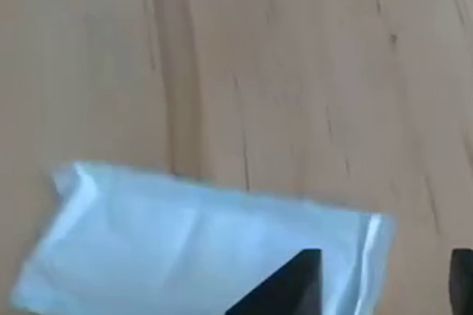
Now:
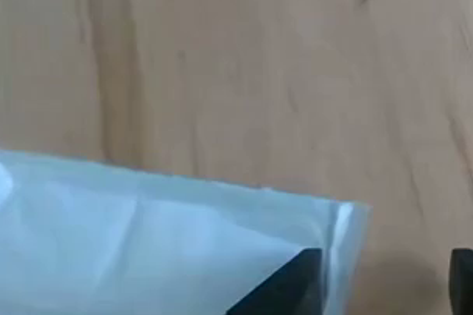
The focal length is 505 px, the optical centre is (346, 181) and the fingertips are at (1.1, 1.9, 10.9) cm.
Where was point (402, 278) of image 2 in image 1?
[422, 282]
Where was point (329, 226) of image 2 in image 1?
[360, 235]
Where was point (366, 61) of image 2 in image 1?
[394, 93]
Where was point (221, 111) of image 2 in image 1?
[269, 131]
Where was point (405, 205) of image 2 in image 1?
[426, 219]
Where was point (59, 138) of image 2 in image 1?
[134, 152]
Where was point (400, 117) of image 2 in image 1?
[423, 143]
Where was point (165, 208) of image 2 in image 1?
[220, 215]
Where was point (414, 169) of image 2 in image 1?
[434, 188]
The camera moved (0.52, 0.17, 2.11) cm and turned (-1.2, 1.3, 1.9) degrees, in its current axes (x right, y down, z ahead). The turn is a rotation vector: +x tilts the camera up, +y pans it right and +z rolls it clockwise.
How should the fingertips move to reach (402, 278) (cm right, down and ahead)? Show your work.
Match in image 1: (422, 282)
Lens distortion: small
With the camera's turn undone = (422, 282) rotated by (1.2, -1.3, -1.9) degrees = (413, 268)
Disparity in x = 413 - 402 = 11 px
Pixels from centre = 413 - 346 = 67 px
Depth = (focal length * move right - pixels from centre * move ahead) / disparity = (505 * 0.52 - 67 * 2.11) / 11 = (262.6 - 141.37) / 11 = 121.23 / 11 = 11.0 cm
Right of the camera = (x - centre x) * depth / focal length = (402 - 346) * 11.0 / 505 = 1.2 cm
Down from the camera = (y - centre y) * depth / focal length = (278 - 181) * 11.0 / 505 = 2.1 cm
From the fingertips = (right, down, depth) - fingertips = (1.2, 2.1, 11.0) - (1.1, 1.9, 10.9) = (0.1, 0.2, 0.1) cm
Between the fingers? yes
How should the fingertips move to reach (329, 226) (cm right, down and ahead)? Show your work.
Match in image 1: (360, 235)
Lens distortion: small
With the camera's turn undone = (360, 235) rotated by (1.2, -1.3, -1.9) degrees = (350, 224)
Disparity in x = 350 - 329 = 21 px
Pixels from centre = 350 - 346 = 4 px
Depth = (focal length * move right - pixels from centre * move ahead) / disparity = (505 * 0.52 - 4 * 2.11) / 21 = (262.6 - 8.44) / 21 = 254.16 / 21 = 12.1 cm
Right of the camera = (x - centre x) * depth / focal length = (329 - 346) * 12.1 / 505 = -0.4 cm
Down from the camera = (y - centre y) * depth / focal length = (226 - 181) * 12.1 / 505 = 1.1 cm
From the fingertips = (right, down, depth) - fingertips = (-0.4, 1.1, 12.1) - (1.1, 1.9, 10.9) = (-1.5, -0.8, 1.2) cm
Between the fingers? maybe
